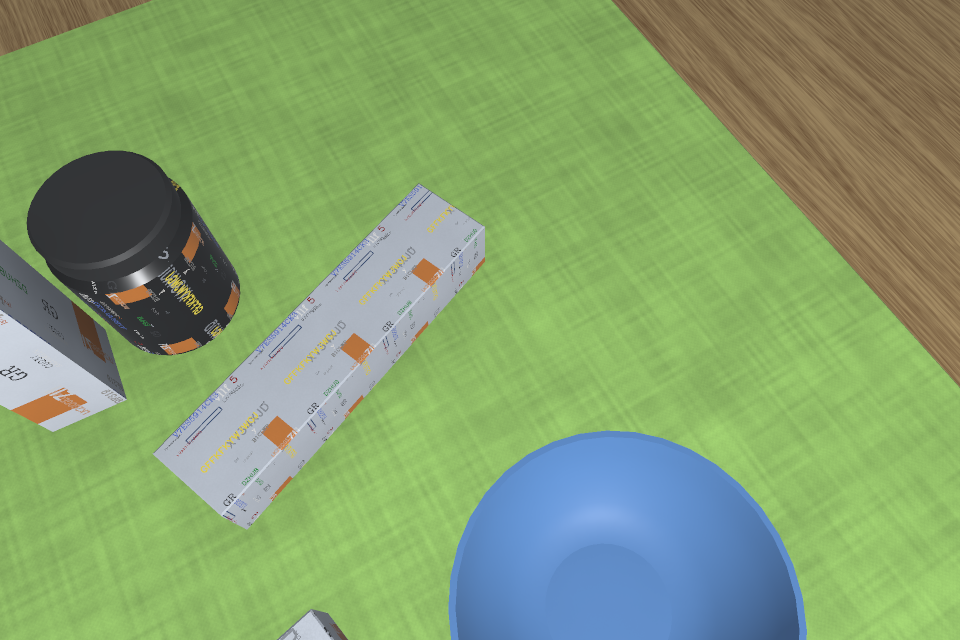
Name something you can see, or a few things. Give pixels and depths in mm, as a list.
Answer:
- jar (134,251): 315 mm

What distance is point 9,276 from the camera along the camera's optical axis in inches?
12.21

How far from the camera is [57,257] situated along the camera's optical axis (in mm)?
312

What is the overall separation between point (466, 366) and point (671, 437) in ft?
0.38

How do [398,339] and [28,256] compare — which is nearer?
[398,339]

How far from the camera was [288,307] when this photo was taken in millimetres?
413

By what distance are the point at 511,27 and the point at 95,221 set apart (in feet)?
1.03

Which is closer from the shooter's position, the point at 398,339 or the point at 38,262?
the point at 398,339

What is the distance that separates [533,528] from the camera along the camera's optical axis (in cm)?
34.6

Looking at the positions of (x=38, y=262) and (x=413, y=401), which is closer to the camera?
(x=413, y=401)

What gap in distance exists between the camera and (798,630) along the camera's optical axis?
11.55 inches

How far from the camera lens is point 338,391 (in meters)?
0.35

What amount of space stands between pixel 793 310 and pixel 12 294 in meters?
0.40

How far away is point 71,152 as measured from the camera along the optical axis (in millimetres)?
461

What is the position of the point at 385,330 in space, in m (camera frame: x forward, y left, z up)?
(0.363, 0.048, -0.005)

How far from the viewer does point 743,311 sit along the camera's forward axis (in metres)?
0.41

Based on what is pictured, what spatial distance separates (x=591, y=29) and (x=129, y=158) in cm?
32.4

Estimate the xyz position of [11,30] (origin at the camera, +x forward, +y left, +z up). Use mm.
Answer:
(1565, 1030, 636)
